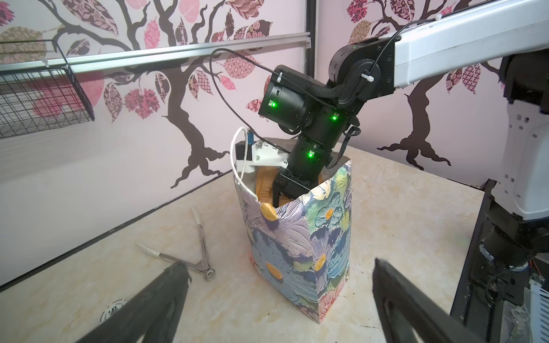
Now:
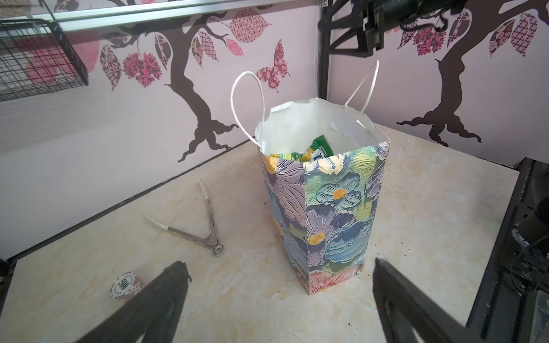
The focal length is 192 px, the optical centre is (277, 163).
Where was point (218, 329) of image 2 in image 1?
out of view
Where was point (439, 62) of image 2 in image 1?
[408, 96]
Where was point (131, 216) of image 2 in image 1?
[122, 243]
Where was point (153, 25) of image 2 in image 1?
[154, 65]
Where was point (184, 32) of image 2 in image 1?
[182, 70]
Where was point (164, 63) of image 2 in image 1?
[162, 97]
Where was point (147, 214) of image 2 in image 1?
[138, 241]
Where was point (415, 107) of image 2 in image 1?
[391, 134]
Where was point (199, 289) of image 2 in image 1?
[189, 315]
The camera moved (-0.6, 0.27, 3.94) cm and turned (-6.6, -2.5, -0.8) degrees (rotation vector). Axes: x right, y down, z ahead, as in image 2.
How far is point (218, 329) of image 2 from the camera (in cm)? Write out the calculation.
Match in image 1: out of view, so can't triangulate
Estimated depth ≈ 32.4 cm
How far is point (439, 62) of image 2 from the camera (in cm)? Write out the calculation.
Match in image 1: (408, 96)
Lens distortion: small, but non-square pixels can throw off triangulation
Estimated depth ≈ 60.7 cm
